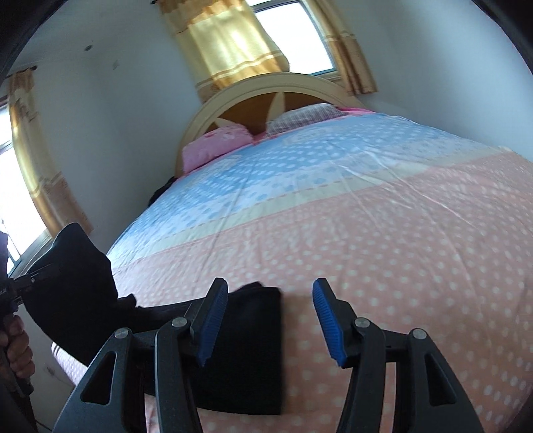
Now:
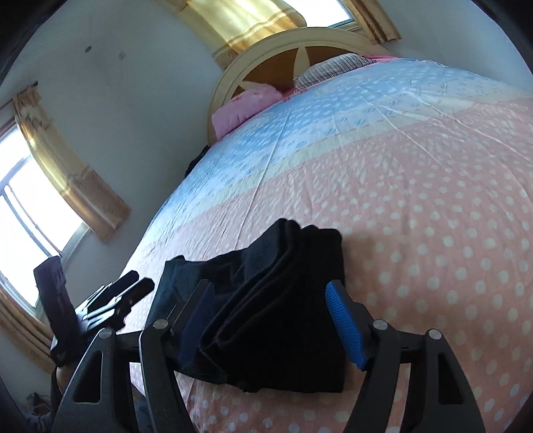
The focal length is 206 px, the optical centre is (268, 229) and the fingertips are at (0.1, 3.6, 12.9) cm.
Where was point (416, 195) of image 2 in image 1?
[354, 260]
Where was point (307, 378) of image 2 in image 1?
[252, 403]
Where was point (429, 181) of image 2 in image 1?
[368, 247]
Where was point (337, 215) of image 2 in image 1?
[283, 273]
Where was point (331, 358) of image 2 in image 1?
[271, 388]
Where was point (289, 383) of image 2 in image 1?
[237, 406]
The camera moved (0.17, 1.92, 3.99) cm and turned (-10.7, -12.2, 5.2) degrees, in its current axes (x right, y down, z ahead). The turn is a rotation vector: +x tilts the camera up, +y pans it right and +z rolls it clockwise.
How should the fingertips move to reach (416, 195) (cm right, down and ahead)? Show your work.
Match in image 1: (354, 260)
Lens distortion: too large to triangulate
Depth ≈ 16.3 cm
Right of the camera ≈ 14.7 cm
Down from the camera ≈ -3.4 cm
Offset = (right, down, depth) − fingertips = (14.7, -3.4, 16.3) − (0.1, 3.6, 12.9) = (14.6, -7.0, 3.4) cm
Between the fingers? no
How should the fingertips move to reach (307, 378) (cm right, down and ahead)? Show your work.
Match in image 1: (252, 403)
Lens distortion: too large to triangulate
Depth ≈ 11.0 cm
Right of the camera ≈ 2.6 cm
Down from the camera ≈ 10.1 cm
Offset = (right, down, depth) − fingertips = (2.6, 10.1, 11.0) − (0.1, 3.6, 12.9) = (2.5, 6.5, -1.9) cm
Between the fingers? no
